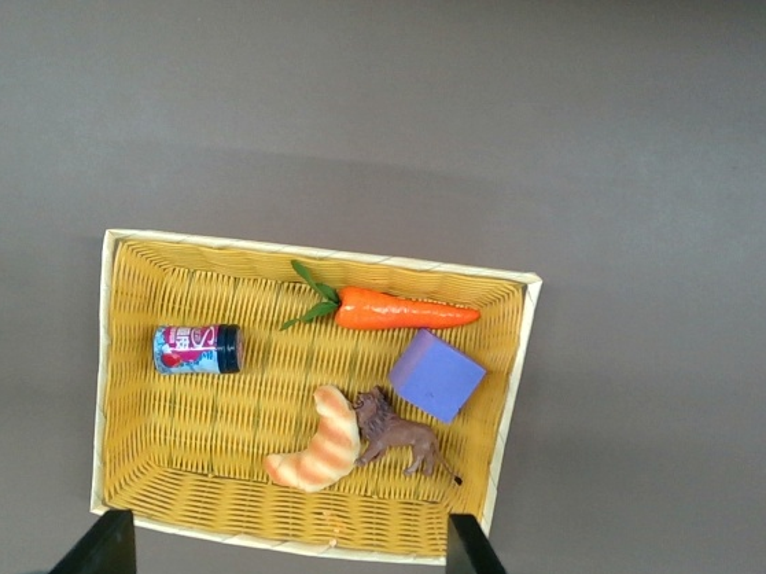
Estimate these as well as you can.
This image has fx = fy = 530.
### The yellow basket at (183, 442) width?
379 mm

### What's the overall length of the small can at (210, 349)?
82 mm

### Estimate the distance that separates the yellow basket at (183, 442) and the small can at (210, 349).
128 mm

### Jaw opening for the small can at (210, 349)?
44 mm

